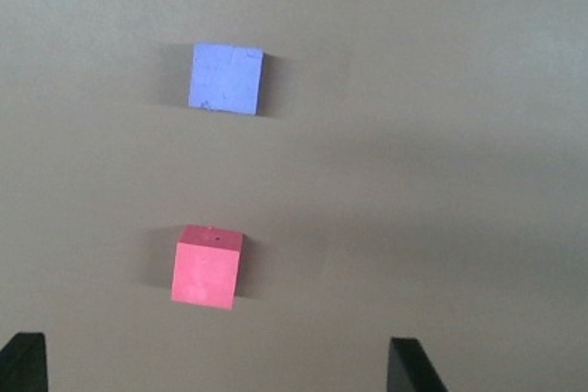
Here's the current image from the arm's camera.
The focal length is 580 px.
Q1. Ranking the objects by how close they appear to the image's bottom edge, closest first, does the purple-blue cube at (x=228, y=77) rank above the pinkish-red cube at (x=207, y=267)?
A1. no

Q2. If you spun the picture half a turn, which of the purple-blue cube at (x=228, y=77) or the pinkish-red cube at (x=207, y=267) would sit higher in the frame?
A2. the pinkish-red cube

